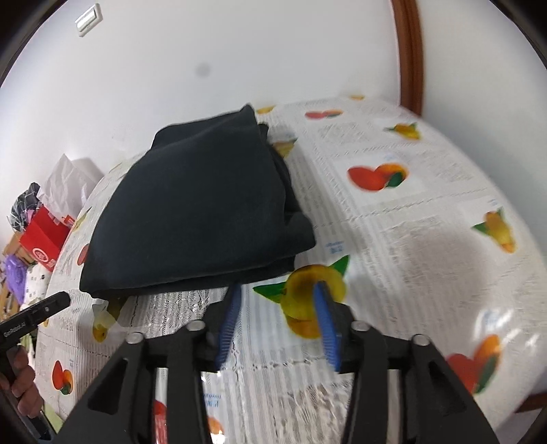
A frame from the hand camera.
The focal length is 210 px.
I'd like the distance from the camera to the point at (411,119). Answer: 33.1 cm
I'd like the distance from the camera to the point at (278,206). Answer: 14.1 cm
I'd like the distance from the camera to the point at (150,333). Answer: 15.6 cm
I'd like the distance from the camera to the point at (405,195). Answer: 20.3 cm
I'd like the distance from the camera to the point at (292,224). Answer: 13.1 cm
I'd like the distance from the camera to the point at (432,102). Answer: 37.3 cm
